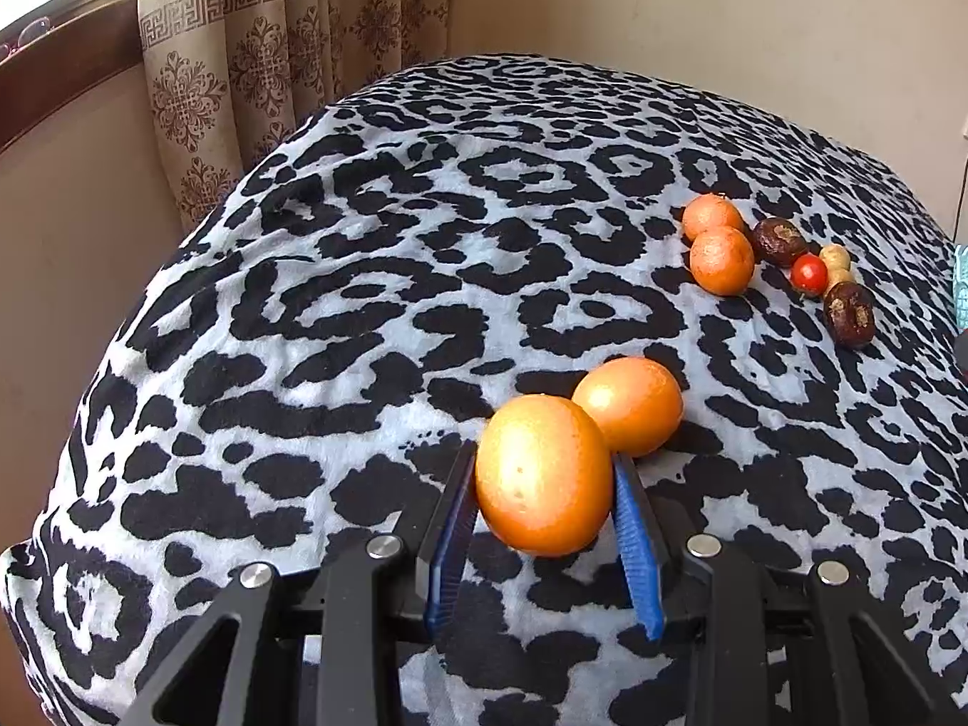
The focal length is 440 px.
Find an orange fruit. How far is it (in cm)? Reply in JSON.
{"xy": [542, 454], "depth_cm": 10.5}
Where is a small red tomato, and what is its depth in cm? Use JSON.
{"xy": [807, 273], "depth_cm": 24.2}
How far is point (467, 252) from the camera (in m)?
0.233
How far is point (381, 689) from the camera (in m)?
0.042
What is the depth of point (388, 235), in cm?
23.1
